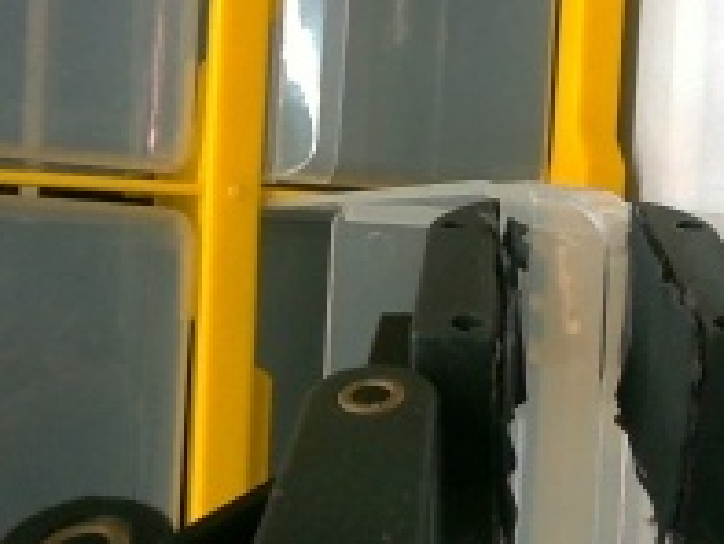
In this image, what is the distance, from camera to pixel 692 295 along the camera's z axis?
0.250 ft

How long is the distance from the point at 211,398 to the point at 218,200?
43mm

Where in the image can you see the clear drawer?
(567, 413)

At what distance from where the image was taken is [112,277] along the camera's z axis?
0.578ft

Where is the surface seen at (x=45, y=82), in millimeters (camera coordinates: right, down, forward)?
(-62, -38, 169)

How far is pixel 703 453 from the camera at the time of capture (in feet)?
0.242

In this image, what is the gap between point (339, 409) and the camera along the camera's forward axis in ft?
0.229

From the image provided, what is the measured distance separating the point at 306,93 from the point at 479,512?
122 millimetres

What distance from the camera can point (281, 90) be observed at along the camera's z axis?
181 mm

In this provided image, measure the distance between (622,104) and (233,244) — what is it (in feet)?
0.395

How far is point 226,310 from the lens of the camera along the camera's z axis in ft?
0.591

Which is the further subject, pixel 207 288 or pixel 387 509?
pixel 207 288

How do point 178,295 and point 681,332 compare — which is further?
point 178,295

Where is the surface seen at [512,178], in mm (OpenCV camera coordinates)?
(41, -25, 213)

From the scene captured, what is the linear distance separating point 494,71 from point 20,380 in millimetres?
132

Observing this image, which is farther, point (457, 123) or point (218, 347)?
point (457, 123)

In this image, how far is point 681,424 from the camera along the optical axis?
0.247 feet

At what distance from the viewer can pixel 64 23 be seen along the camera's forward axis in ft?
0.555
